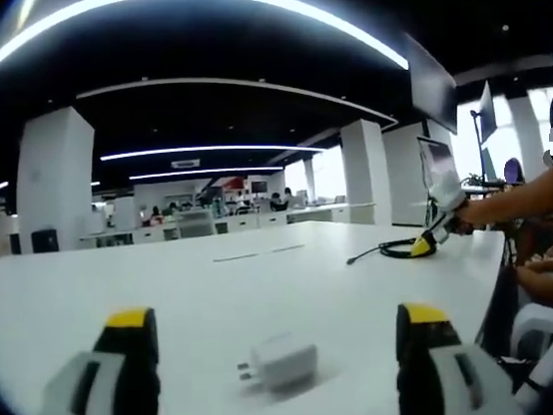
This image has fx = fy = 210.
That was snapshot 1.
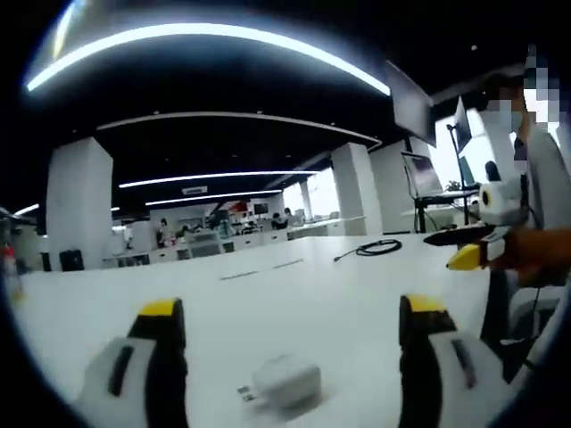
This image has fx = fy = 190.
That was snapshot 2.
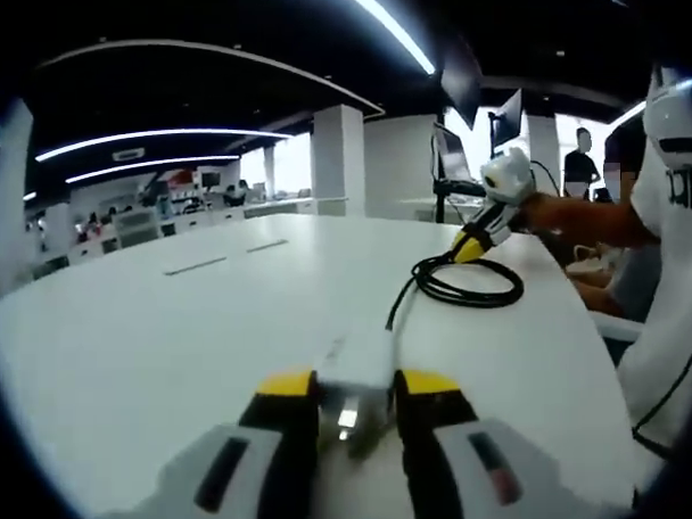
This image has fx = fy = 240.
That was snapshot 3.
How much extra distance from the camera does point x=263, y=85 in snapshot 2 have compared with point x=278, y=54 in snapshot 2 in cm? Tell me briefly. Just about 54.9 cm.
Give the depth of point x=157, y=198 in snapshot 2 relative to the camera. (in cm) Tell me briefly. Close to 524.5 cm.
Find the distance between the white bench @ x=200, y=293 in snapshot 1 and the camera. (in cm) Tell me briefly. I'd estimate 34.1 cm.
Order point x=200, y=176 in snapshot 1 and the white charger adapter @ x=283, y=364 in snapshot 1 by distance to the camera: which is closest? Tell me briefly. The white charger adapter @ x=283, y=364 in snapshot 1 is closest.
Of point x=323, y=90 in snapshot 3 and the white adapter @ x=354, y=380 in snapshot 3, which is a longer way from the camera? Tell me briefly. I think point x=323, y=90 in snapshot 3.
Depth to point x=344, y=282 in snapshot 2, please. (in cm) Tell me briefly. About 36.8 cm from the camera.
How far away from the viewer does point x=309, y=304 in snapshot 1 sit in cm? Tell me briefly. Close to 27.9 cm.
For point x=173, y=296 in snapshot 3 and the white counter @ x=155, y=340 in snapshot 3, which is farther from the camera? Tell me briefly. Point x=173, y=296 in snapshot 3, I'd say.
